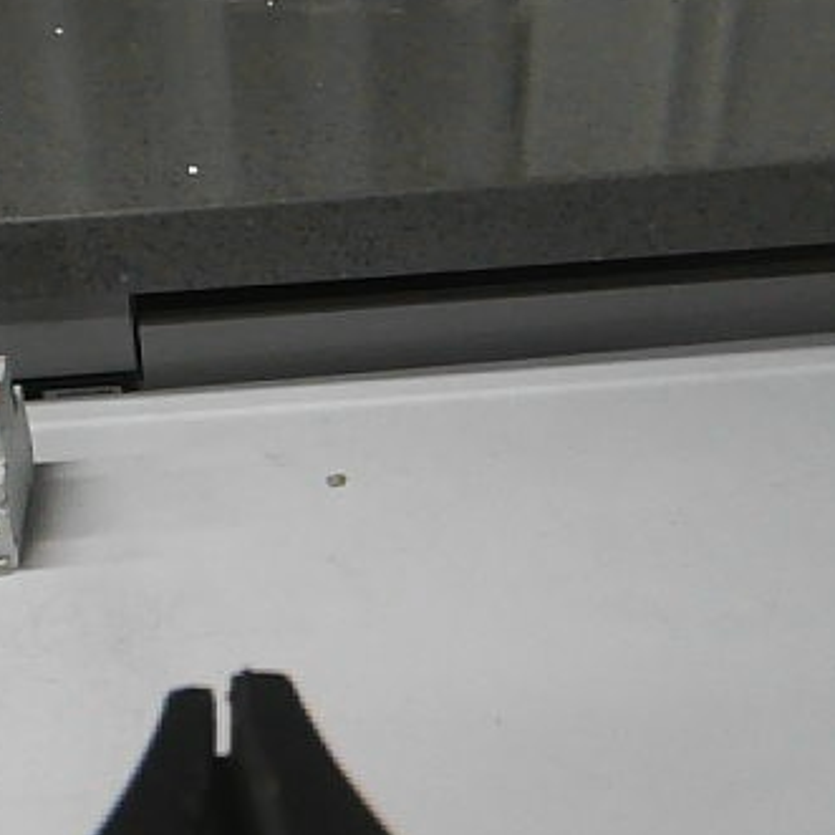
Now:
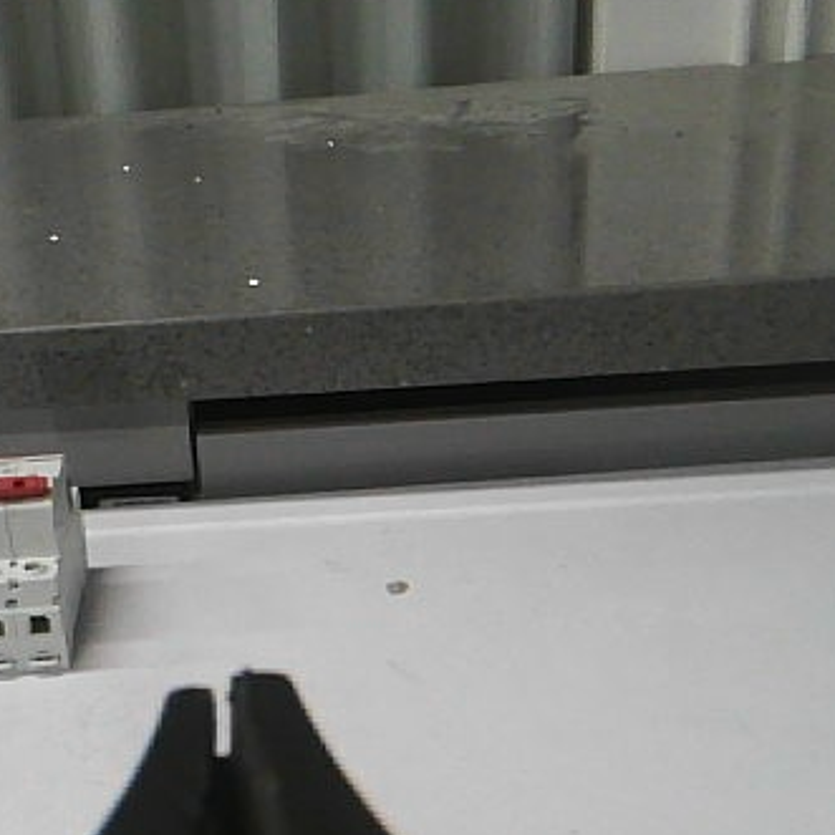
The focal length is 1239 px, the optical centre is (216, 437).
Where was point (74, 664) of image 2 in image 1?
[23, 563]
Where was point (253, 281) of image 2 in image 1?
[192, 168]
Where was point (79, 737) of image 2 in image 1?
[30, 637]
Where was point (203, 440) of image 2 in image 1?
[144, 331]
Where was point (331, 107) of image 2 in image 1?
out of view
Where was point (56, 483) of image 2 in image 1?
[0, 387]
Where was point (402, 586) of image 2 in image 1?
[341, 479]
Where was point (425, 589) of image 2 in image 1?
[363, 481]
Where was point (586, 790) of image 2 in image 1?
[510, 681]
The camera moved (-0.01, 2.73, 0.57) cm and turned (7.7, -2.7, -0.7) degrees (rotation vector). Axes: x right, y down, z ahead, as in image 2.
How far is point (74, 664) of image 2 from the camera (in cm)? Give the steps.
In image 1: (23, 563)
Lens distortion: small
Corrected for the turn = (23, 563) rotated by (-7.7, 2.7, 0.7) degrees = (76, 731)
Parallax in y = 731 - 664 = 67 px
Pixels from centre = 731 - 437 = 294 px
Depth = (focal length * move down - pixels from centre * move ahead) / parallax = (1239 * 2.73 - 294 * 0.57) / 67 = (3382.47 - 167.58) / 67 = 3214.89 / 67 = 48.0 cm
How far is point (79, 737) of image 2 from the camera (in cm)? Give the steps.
In image 1: (30, 637)
Lens distortion: small
Corrected for the turn = (30, 637) rotated by (-7.7, 2.7, 0.7) degrees = (81, 809)
Parallax in y = 809 - 737 = 72 px
Pixels from centre = 809 - 437 = 372 px
Depth = (focal length * move down - pixels from centre * move ahead) / parallax = (1239 * 2.73 - 372 * 0.57) / 72 = (3382.47 - 212.04) / 72 = 3170.43 / 72 = 44.0 cm
